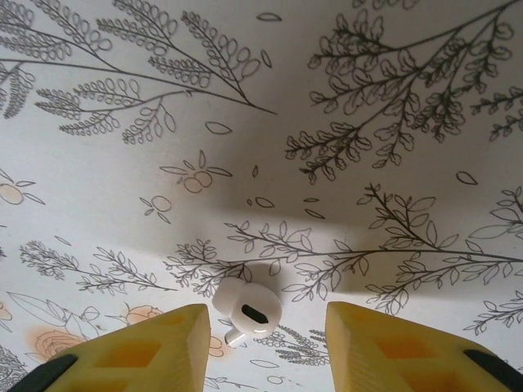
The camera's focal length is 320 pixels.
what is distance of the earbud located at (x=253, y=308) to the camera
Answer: 0.095 m
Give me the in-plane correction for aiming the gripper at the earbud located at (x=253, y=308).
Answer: left by 0.004 m and up by 0.001 m
